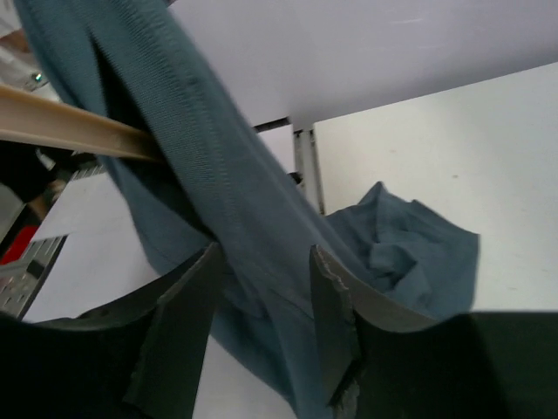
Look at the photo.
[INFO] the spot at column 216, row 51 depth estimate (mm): 667
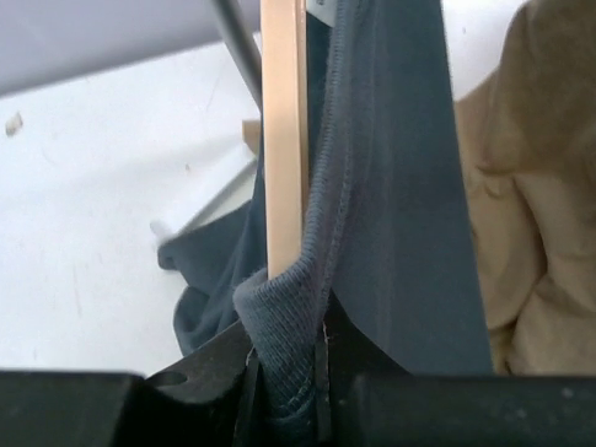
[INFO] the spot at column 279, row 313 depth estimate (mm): 86
